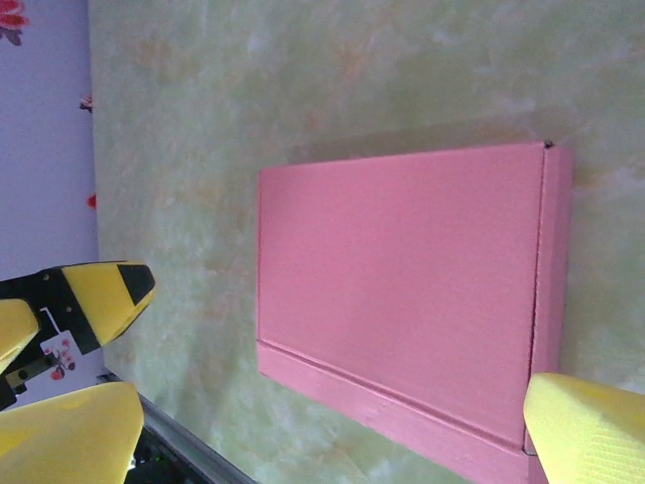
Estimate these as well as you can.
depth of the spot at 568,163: 16.8 cm
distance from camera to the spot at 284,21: 30.7 cm
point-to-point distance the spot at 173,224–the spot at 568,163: 40.9 cm
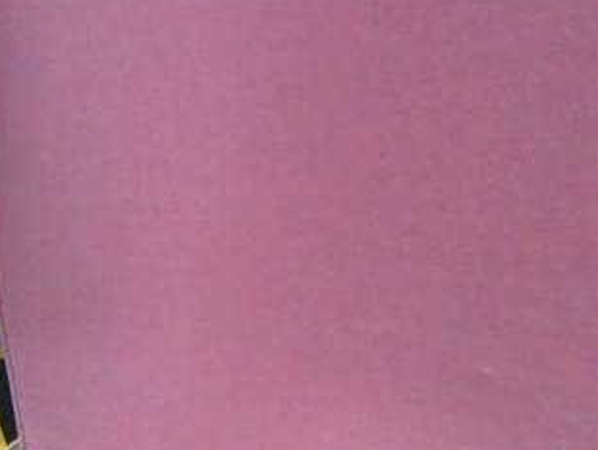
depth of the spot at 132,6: 15.0 cm
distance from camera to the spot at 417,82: 10.1 cm
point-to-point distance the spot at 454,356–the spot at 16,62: 13.3 cm
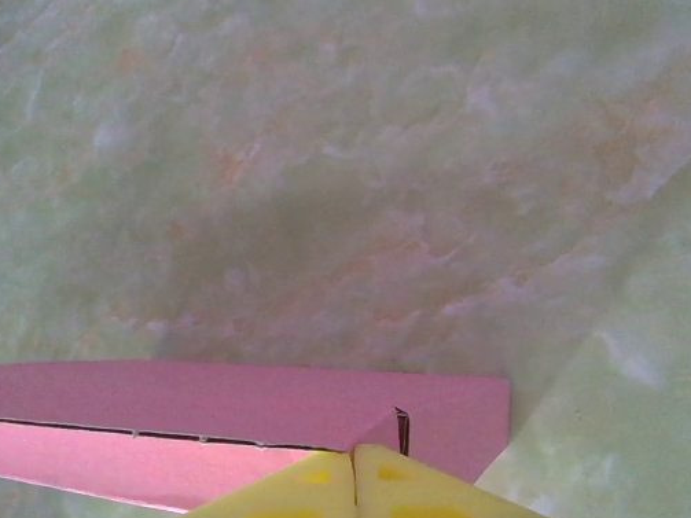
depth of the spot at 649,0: 23.3 cm
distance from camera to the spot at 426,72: 27.3 cm
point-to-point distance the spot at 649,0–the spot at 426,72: 10.2 cm
